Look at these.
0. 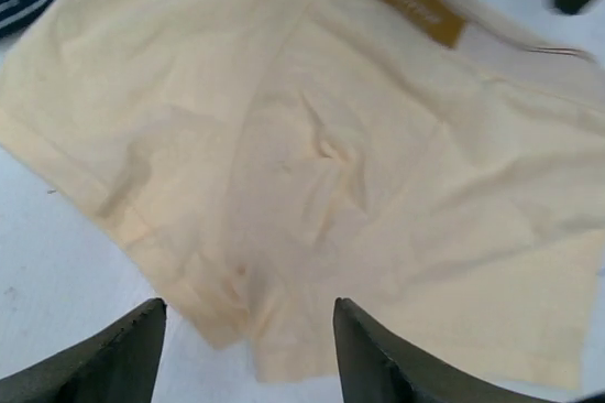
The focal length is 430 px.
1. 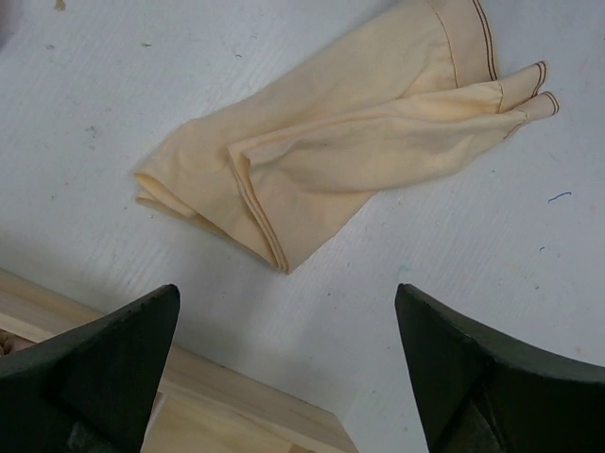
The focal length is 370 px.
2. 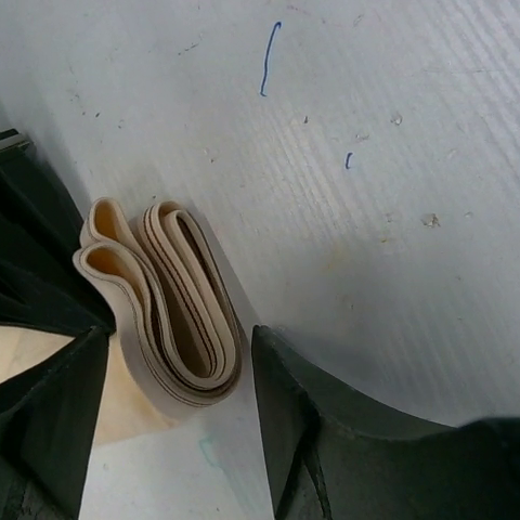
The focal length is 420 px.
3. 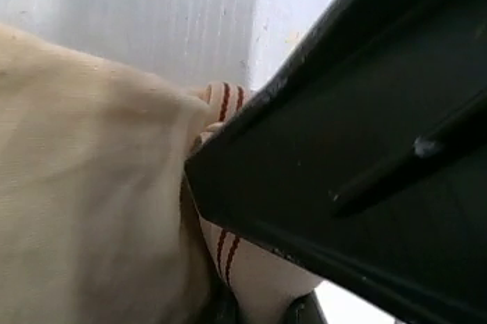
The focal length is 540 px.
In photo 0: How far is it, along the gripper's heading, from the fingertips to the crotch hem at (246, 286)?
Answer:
2.4 inches.
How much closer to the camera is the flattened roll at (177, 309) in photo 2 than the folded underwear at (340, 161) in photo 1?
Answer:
3.1 inches.
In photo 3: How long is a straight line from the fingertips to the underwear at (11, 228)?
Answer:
2.7 inches.
